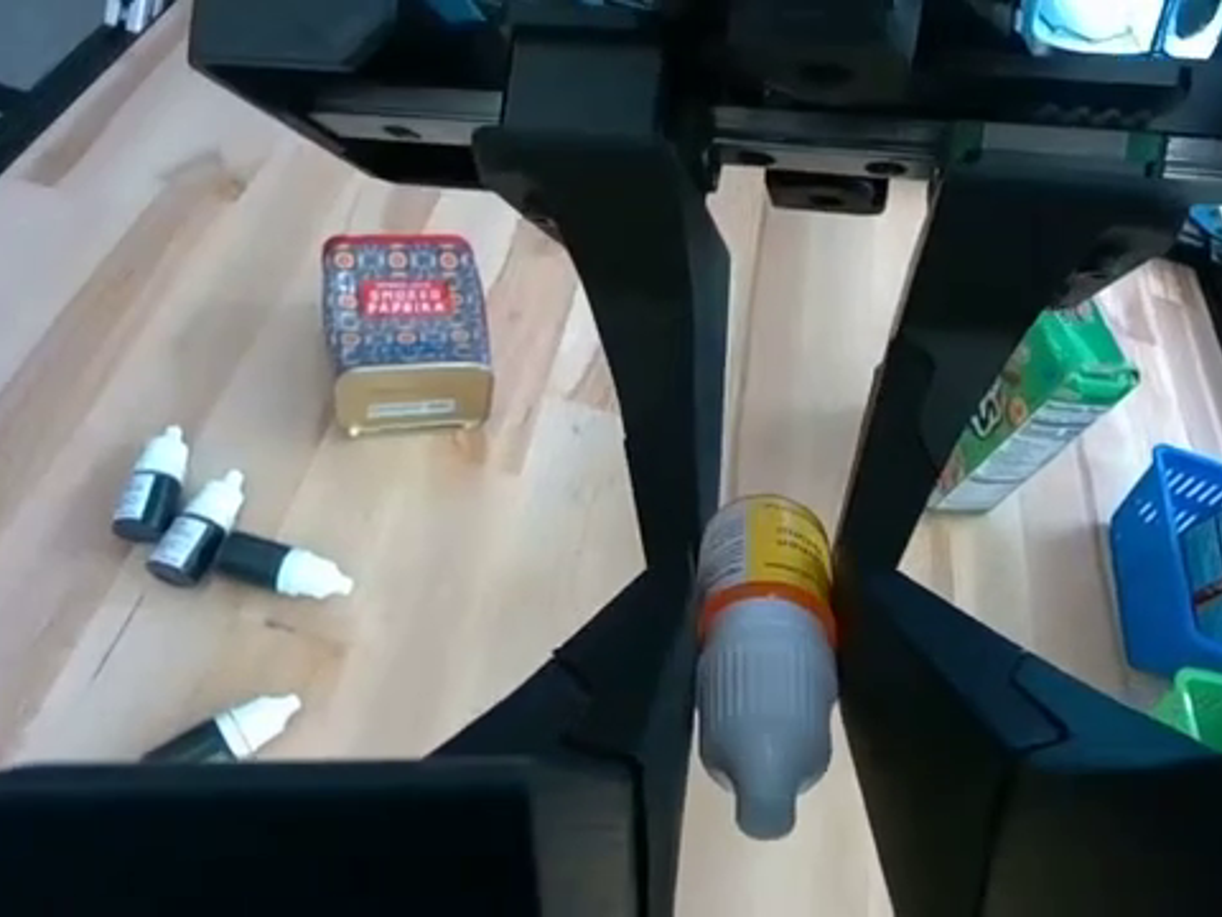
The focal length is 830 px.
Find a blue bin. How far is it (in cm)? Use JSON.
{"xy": [1190, 485], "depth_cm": 44.1}
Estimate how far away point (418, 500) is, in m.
0.361
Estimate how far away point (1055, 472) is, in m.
0.478
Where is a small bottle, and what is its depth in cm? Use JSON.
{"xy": [148, 505], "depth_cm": 31.2}
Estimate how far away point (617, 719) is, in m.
0.064
